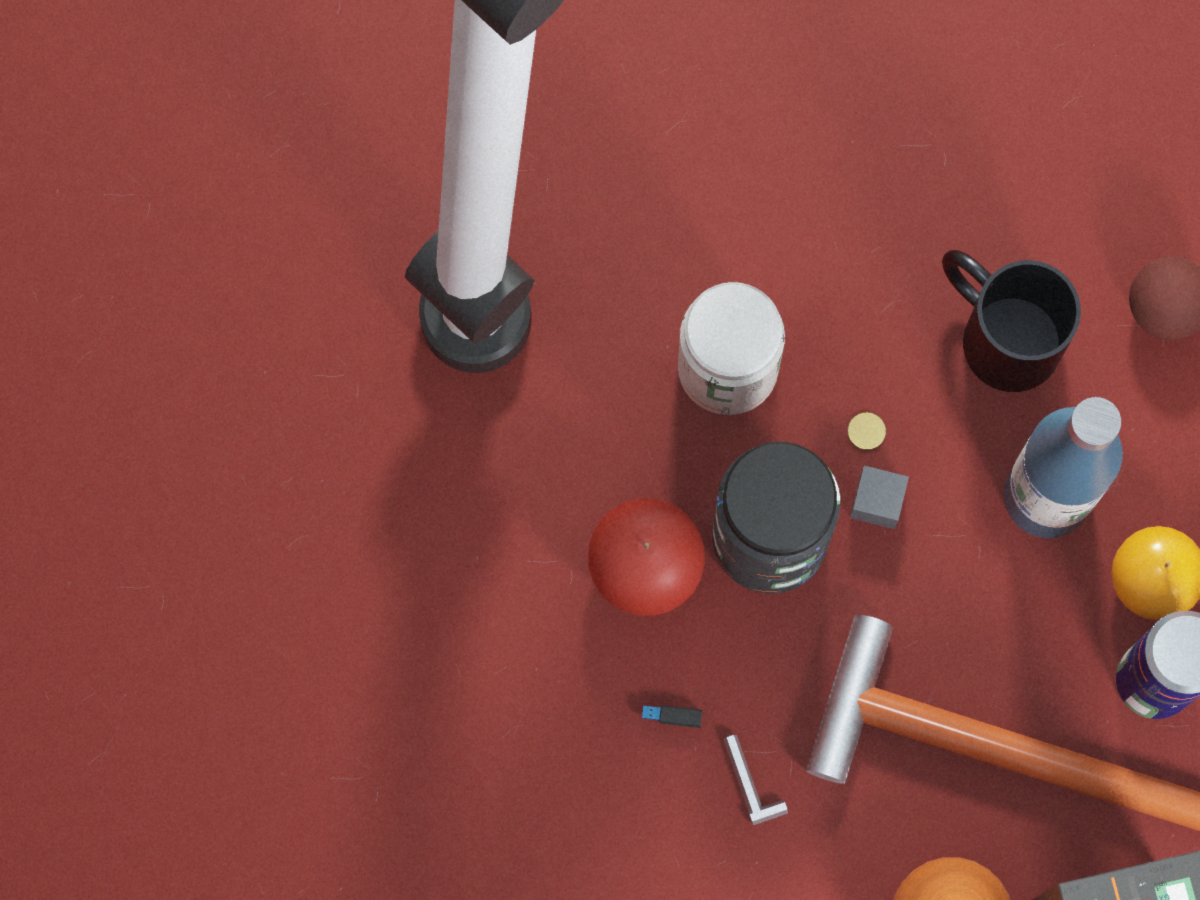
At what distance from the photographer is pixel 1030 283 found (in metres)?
2.199

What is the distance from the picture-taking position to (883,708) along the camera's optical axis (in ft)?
7.092

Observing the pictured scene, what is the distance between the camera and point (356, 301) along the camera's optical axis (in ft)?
7.376

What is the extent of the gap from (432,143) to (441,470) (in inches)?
9.17

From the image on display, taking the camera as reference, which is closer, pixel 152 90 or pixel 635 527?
pixel 635 527

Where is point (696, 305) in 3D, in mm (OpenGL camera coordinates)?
(63, 95, -2133)

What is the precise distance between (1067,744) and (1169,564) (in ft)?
0.470

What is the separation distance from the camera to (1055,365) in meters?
2.197

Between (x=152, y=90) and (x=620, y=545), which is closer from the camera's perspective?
(x=620, y=545)

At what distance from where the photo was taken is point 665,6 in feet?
7.519

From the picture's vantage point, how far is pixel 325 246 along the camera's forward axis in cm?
225.7

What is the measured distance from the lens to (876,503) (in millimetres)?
2185

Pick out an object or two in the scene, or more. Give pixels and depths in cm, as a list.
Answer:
- bottle (1065, 468): 205.1 cm
- can (1162, 667): 205.7 cm

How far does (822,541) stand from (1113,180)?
372 millimetres

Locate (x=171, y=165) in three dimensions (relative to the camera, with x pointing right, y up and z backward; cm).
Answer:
(-29.8, 19.8, -226.9)

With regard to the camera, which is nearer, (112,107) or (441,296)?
(441,296)

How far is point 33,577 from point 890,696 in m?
0.584

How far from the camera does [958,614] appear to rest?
2.200 metres
